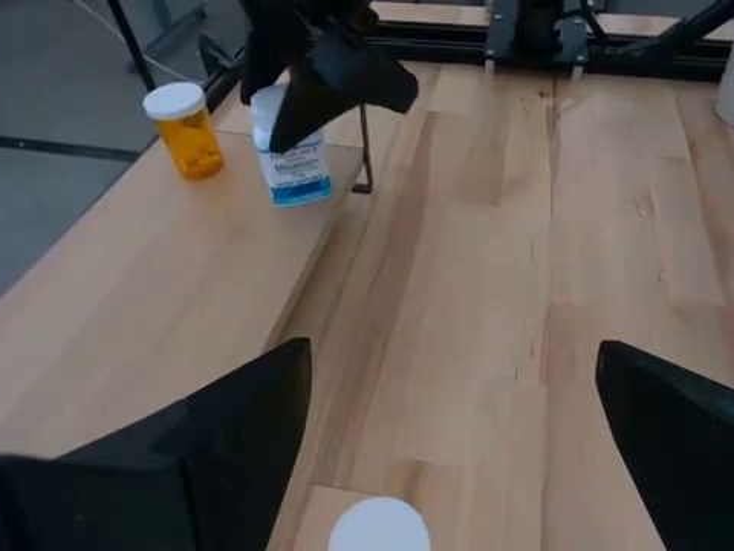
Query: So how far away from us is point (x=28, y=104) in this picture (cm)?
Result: Depth: 240.3 cm.
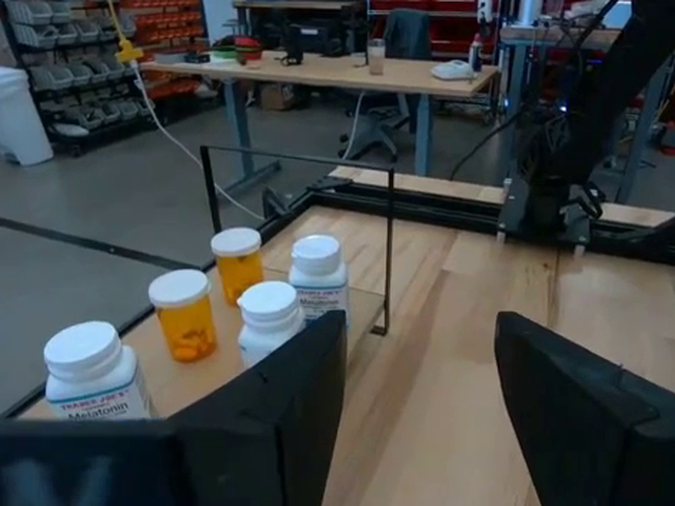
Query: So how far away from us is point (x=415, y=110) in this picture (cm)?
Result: Depth: 349.9 cm.
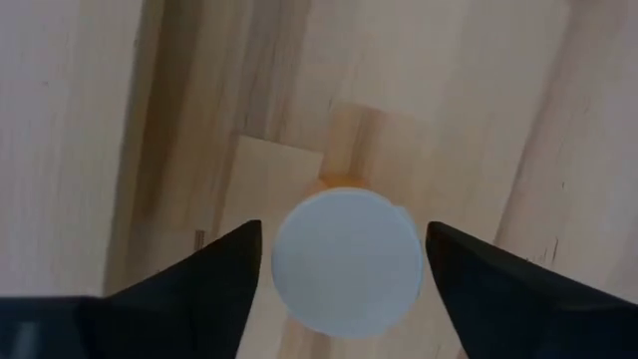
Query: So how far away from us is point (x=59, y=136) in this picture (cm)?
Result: Depth: 11.0 cm.
